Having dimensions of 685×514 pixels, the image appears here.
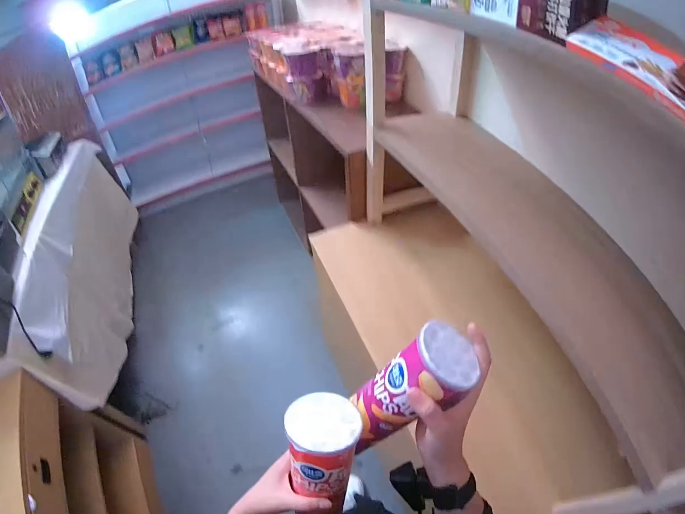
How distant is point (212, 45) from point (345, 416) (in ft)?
7.521

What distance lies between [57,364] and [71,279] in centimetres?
41.8

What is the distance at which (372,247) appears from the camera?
976 mm

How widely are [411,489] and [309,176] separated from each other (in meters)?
1.246

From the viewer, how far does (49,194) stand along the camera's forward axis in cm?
106.5

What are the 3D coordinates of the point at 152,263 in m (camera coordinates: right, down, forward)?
(-1.159, 0.013, 1.857)

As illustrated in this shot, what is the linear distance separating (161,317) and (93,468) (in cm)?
95.7

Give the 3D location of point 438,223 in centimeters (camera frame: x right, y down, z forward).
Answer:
(29.1, -10.8, 100.7)

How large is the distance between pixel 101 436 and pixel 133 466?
0.217 metres

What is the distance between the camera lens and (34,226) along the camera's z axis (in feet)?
3.013

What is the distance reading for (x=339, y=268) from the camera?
3.052 ft

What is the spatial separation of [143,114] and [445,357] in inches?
94.13

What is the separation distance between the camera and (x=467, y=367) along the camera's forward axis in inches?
11.11

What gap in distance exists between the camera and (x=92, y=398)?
880 millimetres

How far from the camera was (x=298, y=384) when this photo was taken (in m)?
1.347

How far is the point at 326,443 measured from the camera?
258 mm

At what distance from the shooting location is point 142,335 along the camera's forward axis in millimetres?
1473

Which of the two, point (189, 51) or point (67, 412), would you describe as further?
point (189, 51)

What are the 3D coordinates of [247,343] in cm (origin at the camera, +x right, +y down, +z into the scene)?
(-43.5, 38.8, 147.4)
